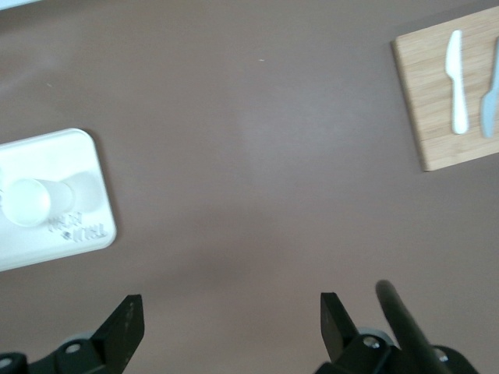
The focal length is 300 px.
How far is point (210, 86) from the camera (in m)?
0.532
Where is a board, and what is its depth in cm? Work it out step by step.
Pixel: (437, 117)
Endpoints: (444, 22), (478, 157)
Size in the image = √((478 − 444)² + (157 − 22)²) = 139 px
True size ≈ 23.8 cm
Distance = focal length × true size / size in the image = 300 × 23.8 / 139 = 51.4 cm
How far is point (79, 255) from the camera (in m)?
0.556
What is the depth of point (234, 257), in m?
0.551
